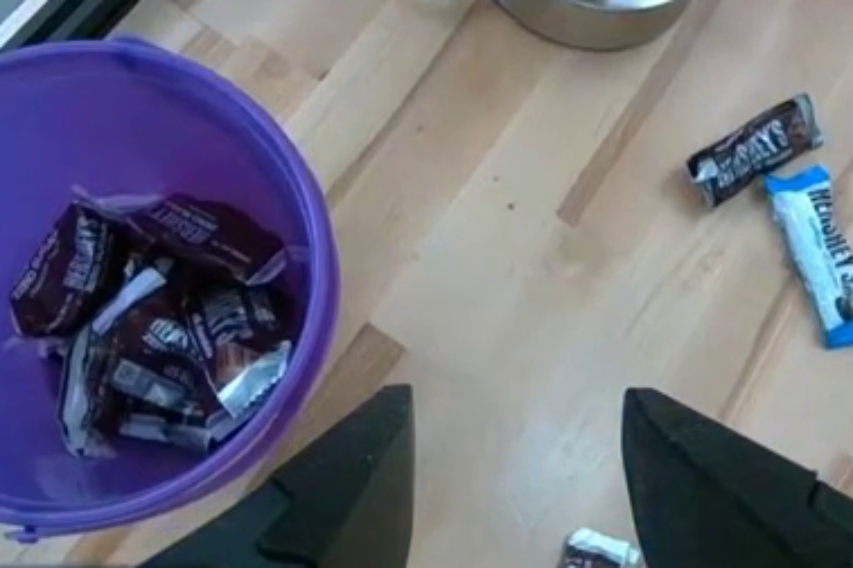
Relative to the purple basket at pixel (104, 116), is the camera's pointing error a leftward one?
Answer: no
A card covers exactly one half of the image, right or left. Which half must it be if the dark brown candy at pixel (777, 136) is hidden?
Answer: right
